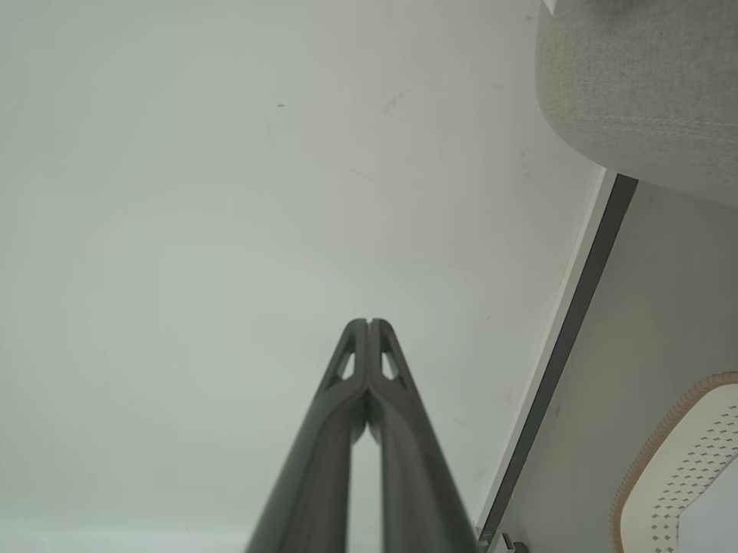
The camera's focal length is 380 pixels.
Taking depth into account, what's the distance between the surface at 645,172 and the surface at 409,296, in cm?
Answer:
45.9 cm
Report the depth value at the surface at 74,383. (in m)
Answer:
0.733 m
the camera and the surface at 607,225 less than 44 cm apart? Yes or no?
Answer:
no
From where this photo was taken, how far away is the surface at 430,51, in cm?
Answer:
55.8 cm
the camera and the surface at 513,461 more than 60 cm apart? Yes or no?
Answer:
yes
